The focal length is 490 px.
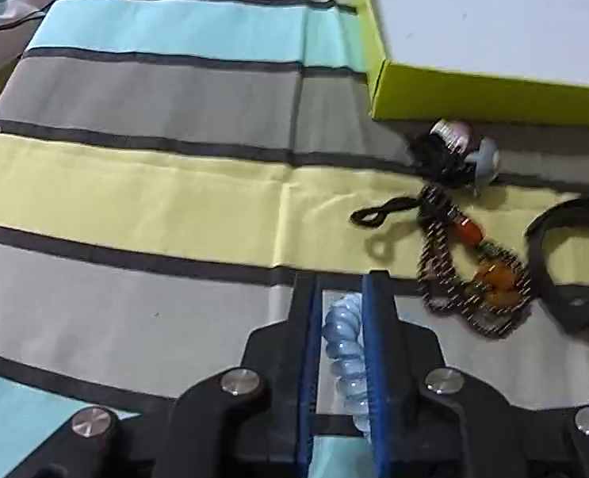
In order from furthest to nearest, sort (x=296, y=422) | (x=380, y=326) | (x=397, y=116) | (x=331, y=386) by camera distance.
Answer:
(x=397, y=116)
(x=331, y=386)
(x=380, y=326)
(x=296, y=422)

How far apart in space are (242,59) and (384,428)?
0.192 meters

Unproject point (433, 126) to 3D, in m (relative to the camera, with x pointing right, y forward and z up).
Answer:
(0.062, 0.206, 0.049)

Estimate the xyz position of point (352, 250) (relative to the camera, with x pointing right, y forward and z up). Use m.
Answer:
(0.022, 0.182, -0.004)

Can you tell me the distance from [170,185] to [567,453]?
167mm

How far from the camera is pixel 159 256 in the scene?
17.8cm

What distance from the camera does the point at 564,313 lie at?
16.4 centimetres

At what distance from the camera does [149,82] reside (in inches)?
8.42

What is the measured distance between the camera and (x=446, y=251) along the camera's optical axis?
17.7 centimetres

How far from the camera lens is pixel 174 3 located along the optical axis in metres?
0.240

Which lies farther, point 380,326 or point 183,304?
point 183,304

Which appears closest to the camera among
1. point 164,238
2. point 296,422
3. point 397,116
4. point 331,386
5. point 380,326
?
point 296,422

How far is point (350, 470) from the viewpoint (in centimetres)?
14.8

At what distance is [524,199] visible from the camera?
0.195 meters

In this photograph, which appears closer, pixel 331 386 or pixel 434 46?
pixel 331 386

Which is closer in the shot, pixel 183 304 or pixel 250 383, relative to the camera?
pixel 250 383

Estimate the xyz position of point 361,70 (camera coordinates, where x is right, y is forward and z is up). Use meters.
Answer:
(0.031, 0.221, 0.080)

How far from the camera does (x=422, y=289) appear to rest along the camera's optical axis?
17.6 cm

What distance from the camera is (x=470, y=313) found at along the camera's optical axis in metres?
0.170

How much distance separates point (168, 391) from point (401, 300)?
0.088m

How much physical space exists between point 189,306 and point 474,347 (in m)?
0.103

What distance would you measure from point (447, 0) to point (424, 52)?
0.054m

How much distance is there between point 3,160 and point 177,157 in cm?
8.4
